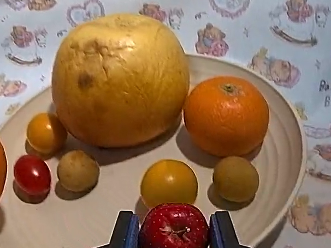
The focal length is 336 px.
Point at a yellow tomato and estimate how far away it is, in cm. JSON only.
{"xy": [169, 182], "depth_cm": 15.5}
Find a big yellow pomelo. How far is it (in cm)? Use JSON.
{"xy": [120, 79], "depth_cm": 17.0}
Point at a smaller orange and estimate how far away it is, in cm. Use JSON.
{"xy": [226, 116], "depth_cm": 17.6}
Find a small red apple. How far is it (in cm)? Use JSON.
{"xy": [174, 236], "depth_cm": 11.1}
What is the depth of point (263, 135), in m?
0.18
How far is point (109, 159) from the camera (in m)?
0.20
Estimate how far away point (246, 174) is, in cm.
16.2
